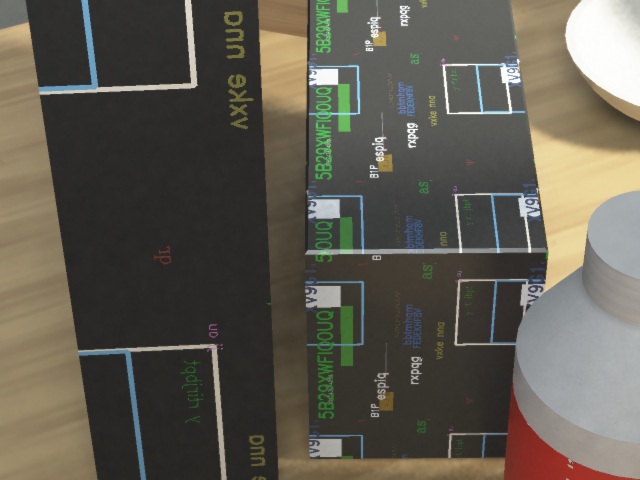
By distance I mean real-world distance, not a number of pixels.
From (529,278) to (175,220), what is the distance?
0.091m

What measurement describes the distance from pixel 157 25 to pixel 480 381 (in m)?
0.143

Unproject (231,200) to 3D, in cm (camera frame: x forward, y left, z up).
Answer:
(38.7, 2.0, 0.9)

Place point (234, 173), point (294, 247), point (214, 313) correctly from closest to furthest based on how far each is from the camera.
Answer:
1. point (234, 173)
2. point (214, 313)
3. point (294, 247)

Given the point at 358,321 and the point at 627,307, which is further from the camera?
the point at 358,321

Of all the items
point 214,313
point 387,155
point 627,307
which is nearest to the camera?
point 627,307

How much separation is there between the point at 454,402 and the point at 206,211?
0.328 feet

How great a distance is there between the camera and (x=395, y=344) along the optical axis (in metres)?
0.436

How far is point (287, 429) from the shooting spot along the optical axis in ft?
1.557

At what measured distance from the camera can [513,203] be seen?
1.404ft

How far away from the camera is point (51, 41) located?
356 mm

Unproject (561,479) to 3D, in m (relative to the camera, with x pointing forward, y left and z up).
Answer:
(0.381, -0.054, -0.054)

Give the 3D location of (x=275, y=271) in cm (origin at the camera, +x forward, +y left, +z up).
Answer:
(52.4, 1.4, -1.0)

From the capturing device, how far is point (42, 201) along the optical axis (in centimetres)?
55.0

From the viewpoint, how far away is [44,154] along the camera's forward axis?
569mm

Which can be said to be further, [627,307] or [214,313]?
[214,313]

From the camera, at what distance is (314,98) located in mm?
462

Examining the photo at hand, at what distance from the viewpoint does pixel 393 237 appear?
16.49 inches

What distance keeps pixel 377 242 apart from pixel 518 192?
0.133 feet

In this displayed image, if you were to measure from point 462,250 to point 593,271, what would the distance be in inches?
2.35

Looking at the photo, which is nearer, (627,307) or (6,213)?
(627,307)

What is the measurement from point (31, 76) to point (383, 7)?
16.2 centimetres

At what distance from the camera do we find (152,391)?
0.427m
